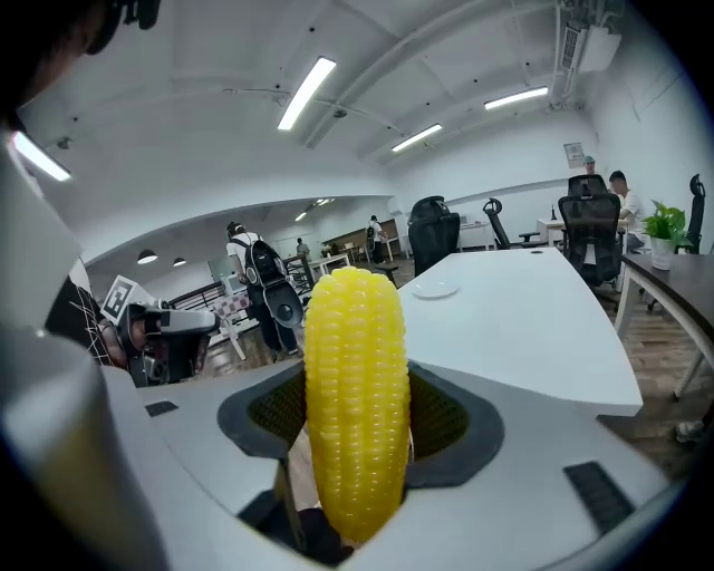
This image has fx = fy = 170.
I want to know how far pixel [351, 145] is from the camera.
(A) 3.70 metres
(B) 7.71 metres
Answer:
(A)
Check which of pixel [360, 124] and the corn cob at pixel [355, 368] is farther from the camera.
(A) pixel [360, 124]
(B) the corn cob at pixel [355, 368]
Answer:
(A)
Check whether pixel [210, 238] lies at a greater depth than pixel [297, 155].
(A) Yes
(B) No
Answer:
(A)
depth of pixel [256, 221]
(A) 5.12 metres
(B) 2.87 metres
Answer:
(A)
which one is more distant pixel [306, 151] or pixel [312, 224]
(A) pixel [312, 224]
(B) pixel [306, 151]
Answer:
(A)
